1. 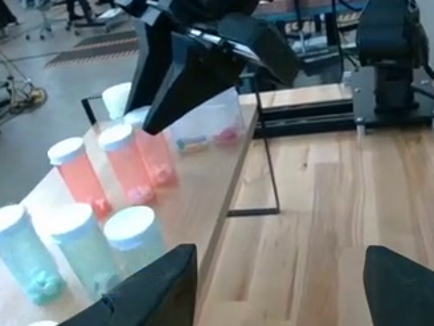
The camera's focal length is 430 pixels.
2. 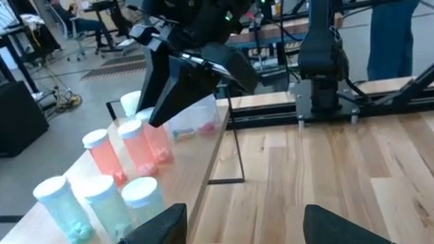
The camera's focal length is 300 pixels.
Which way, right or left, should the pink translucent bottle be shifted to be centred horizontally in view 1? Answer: Right.
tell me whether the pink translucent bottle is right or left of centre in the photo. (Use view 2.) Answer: Left.
